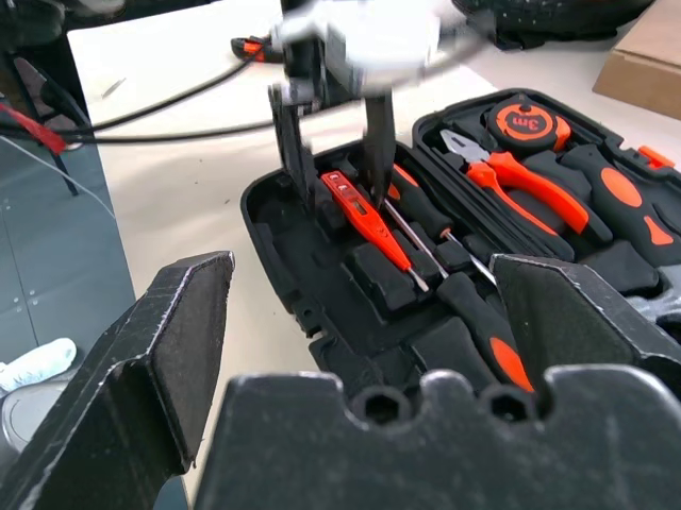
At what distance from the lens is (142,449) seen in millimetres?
61

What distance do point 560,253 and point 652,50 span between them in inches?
10.91

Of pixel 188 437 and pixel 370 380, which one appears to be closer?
pixel 188 437

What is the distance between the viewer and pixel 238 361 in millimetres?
249

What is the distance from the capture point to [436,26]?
0.183m

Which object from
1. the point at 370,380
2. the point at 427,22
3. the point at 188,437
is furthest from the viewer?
the point at 370,380

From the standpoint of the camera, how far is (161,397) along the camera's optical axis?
0.200ft

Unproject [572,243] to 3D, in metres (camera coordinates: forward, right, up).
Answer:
(0.281, 0.155, 0.005)

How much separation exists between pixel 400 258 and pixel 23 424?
333 mm

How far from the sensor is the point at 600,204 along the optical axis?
28.9cm

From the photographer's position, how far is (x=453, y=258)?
266mm

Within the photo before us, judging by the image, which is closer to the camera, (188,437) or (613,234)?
(188,437)

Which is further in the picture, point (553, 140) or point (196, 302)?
point (553, 140)

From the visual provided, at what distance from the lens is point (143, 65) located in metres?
0.486

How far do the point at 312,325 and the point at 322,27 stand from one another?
150 millimetres

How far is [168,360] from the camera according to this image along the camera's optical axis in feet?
0.206

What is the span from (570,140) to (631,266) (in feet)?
0.441

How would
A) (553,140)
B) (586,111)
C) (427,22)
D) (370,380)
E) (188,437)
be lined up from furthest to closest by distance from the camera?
(586,111) > (553,140) > (370,380) > (427,22) > (188,437)

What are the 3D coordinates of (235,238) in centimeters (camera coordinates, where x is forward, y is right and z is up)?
(31.2, -7.6, 1.0)

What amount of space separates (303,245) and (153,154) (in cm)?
18.2

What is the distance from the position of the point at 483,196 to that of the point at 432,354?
0.408ft

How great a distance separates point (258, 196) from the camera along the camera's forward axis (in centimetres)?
30.7

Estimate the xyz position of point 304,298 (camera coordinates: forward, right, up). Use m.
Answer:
(0.244, -0.019, -0.026)
